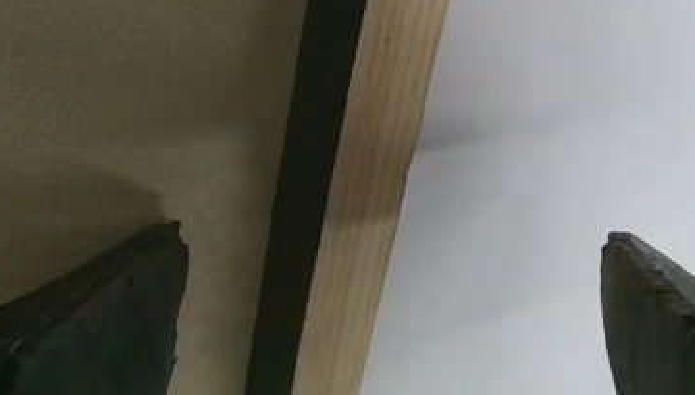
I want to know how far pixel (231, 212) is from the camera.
about 0.158 m
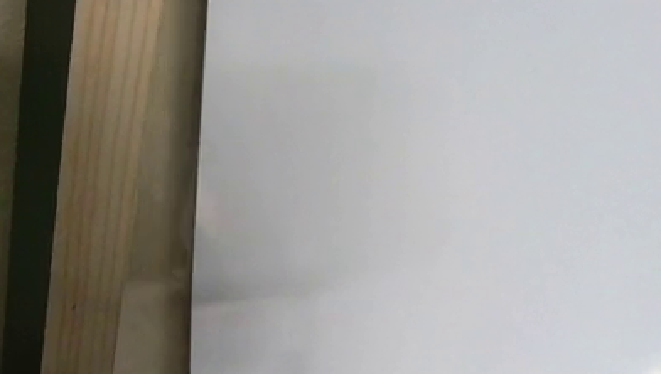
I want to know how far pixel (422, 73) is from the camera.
about 0.172 m
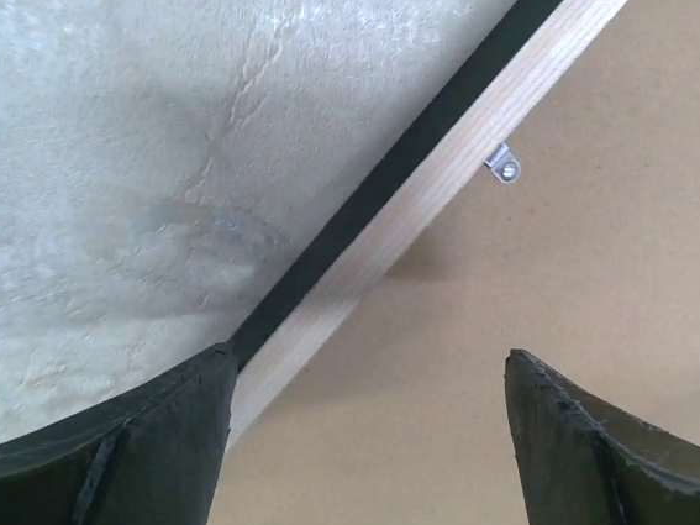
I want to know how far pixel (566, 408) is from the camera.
about 0.094 m
